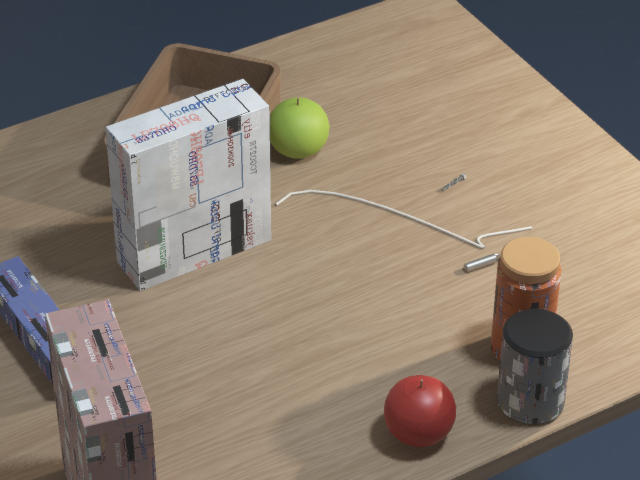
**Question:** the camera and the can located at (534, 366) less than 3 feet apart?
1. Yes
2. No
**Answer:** 2. No

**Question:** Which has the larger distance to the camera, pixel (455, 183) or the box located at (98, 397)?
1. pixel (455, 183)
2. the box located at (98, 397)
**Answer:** 1. pixel (455, 183)

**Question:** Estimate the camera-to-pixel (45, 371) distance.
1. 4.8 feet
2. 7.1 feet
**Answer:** 2. 7.1 feet

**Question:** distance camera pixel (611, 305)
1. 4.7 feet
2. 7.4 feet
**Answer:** 2. 7.4 feet

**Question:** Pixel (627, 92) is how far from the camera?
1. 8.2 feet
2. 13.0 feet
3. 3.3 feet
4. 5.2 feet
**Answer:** 2. 13.0 feet

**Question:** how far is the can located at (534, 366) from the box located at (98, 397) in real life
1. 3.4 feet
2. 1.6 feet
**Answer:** 2. 1.6 feet

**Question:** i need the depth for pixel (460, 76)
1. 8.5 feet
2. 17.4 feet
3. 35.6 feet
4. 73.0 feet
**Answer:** 1. 8.5 feet

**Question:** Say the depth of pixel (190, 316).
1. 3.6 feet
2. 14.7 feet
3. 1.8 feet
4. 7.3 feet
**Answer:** 4. 7.3 feet

